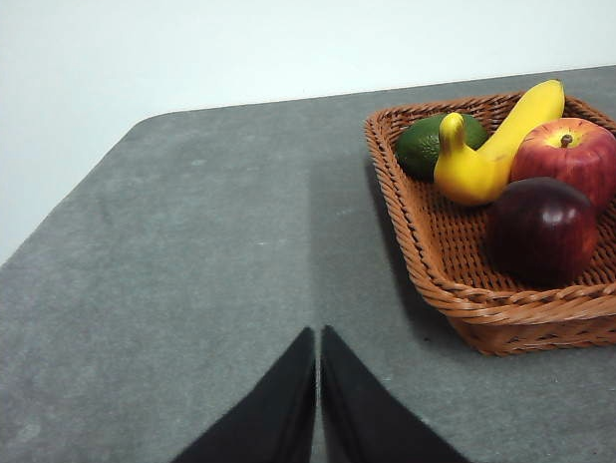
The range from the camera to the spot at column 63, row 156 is 753 millimeters.
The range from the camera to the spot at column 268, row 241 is 379 millimeters.
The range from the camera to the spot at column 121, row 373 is 276 millimeters.
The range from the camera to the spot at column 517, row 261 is 272 millimeters.
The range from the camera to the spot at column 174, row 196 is 471 millimeters.
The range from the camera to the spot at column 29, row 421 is 254 millimeters.
